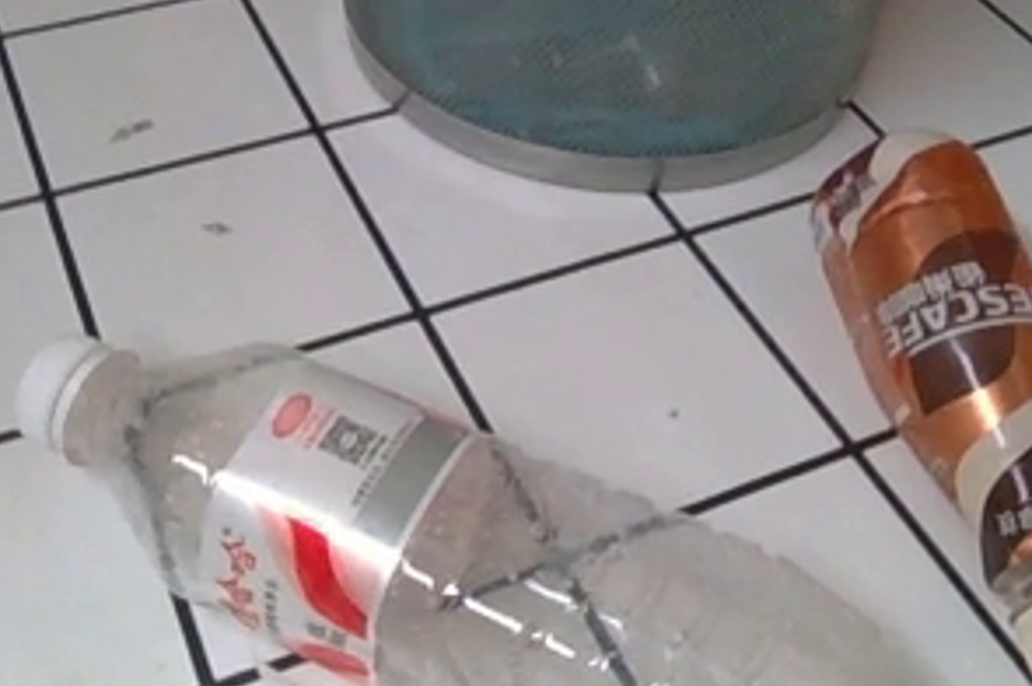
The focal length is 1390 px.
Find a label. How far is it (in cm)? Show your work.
Location: (334, 477)
Edge pixels: (269, 634), (369, 391)
Span in pixels = sqrt((369 - 269)^2 + (634 - 391)^2) = 263 px
True span: about 6.3 cm
Depth = focal length * true span / span in pixels = 1390 * 6.3 / 263 = 33.3 cm
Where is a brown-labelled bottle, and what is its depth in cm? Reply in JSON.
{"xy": [963, 344], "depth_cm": 38.3}
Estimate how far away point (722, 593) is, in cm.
31.4
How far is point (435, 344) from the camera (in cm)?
44.1
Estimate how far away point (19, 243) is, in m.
0.466
